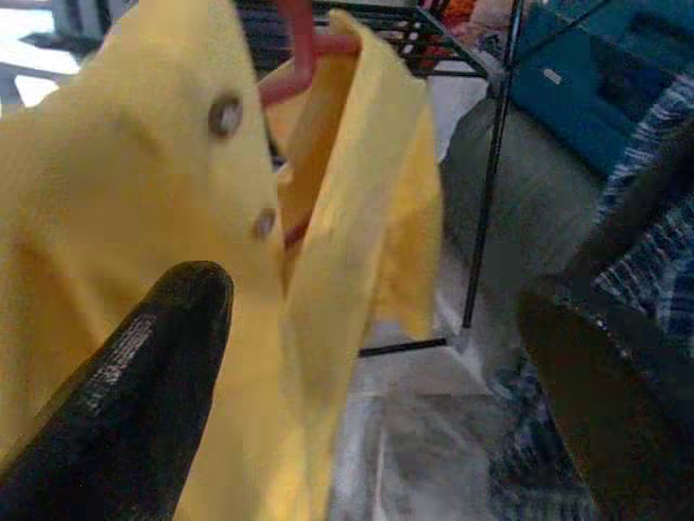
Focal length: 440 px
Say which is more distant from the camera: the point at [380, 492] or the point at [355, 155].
the point at [380, 492]
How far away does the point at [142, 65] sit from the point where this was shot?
91 millimeters
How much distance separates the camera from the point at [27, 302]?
80 millimeters
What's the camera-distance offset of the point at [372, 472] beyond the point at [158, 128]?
619 millimeters
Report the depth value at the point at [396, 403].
796 millimeters
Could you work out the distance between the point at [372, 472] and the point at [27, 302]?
724 millimeters
